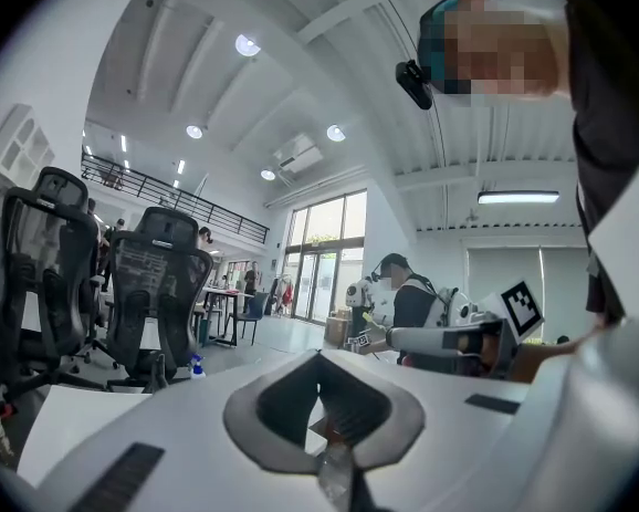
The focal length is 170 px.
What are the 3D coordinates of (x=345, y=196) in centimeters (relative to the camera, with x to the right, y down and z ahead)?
(85.8, -197.4, 534.8)

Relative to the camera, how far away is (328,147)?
4492mm

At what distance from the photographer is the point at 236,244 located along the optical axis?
5696 millimetres

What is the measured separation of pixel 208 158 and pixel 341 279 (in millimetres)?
5782

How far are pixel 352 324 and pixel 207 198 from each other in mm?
5783

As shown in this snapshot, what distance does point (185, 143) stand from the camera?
3.768 meters

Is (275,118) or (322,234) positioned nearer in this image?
(275,118)

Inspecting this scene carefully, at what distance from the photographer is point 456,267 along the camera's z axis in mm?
2838

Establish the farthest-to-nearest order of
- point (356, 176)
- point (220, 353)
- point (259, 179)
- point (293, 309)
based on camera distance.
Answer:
point (259, 179) → point (293, 309) → point (356, 176) → point (220, 353)

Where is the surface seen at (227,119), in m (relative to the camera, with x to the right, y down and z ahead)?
(-2.646, -4.052, 3.771)

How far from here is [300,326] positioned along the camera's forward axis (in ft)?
13.766

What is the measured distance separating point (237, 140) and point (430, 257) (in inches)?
253.54

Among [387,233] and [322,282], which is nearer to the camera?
[387,233]

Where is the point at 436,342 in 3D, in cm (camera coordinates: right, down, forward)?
(12.3, 8.9, 14.3)

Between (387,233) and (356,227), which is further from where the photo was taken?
(356,227)

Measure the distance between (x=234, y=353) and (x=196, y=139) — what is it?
6.112 metres

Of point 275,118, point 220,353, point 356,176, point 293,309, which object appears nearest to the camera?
point 220,353

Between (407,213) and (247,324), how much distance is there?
145.67 inches

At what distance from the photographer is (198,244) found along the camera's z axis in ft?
2.498

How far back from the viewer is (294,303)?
5314mm

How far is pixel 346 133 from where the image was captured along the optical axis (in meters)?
1.352

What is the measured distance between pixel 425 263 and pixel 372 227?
1578 mm

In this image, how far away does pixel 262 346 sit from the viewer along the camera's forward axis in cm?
224.8
